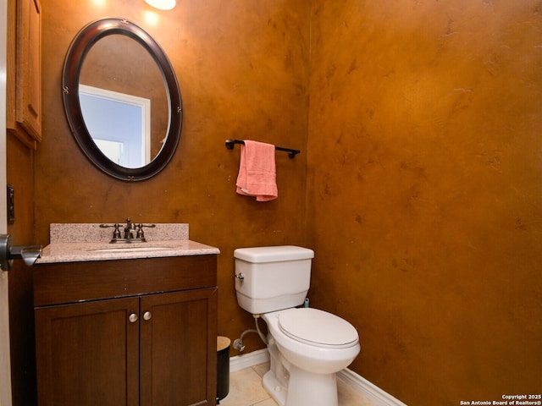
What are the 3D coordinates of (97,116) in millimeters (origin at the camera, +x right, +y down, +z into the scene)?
(-886, -444, 1463)

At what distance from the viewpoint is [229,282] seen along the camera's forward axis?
1.82 metres

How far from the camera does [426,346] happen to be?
1.36 m

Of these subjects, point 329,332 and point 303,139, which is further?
point 303,139

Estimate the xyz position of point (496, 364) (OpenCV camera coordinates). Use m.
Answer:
(0.89, 0.64, 1.13)

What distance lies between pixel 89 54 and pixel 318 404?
6.73 ft

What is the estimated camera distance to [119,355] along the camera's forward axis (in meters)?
1.14

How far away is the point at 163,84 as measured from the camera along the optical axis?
5.29 feet

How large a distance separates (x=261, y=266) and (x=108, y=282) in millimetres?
778

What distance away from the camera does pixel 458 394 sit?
1.24m

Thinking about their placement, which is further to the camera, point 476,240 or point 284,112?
point 284,112

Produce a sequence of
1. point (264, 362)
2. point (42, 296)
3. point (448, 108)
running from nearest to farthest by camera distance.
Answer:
point (42, 296), point (448, 108), point (264, 362)

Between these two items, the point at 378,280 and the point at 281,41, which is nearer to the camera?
the point at 378,280

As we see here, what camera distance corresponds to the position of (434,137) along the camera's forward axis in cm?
135

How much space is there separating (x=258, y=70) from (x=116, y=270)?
59.4 inches

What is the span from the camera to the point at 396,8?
1515 mm

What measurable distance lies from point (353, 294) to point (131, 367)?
121 cm

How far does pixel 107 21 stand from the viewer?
1455mm

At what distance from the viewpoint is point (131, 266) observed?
1.15m

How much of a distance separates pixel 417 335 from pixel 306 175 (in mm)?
1221

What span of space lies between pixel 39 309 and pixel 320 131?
1785 millimetres

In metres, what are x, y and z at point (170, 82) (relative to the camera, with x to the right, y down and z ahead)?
(-0.57, -0.68, 1.62)

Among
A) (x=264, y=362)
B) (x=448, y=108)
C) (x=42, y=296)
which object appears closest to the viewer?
(x=42, y=296)
